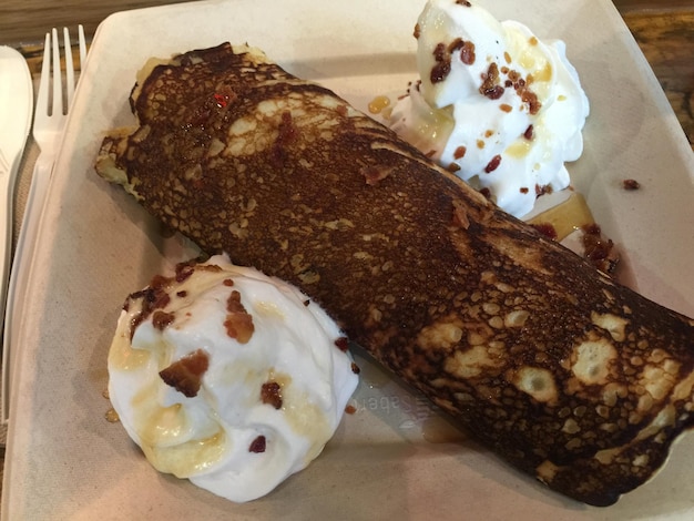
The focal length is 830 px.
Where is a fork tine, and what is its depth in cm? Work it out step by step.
Position in the image: (57, 77)
Endpoints: (54, 28), (58, 113)
Size in pixels = √((58 − 54)² + (113 − 28)²) = 85 px
Real size ≈ 3.6 cm
Distance from the camera = focal length × real size / size in pixels = 830 × 3.6 / 85 = 35.2 cm
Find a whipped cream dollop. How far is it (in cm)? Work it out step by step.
Position in the image: (228, 378)
Endpoints: (118, 323), (335, 429)
Size in pixels = √((335 − 118)² + (429 − 323)²) = 242 px
Real size ≈ 7.5 cm
Distance from the camera = focal length × real size / size in pixels = 830 × 7.5 / 242 = 25.7 cm
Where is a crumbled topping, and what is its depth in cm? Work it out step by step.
Position in the image: (237, 319)
Endpoints: (232, 292), (244, 343)
Size in pixels = √((244 − 232)² + (343 − 292)²) = 52 px
Real size ≈ 1.5 cm
Distance from the camera = focal length × real size / size in pixels = 830 × 1.5 / 52 = 23.9 cm
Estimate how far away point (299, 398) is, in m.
0.26
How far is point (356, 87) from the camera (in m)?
0.34
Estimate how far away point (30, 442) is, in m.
0.26
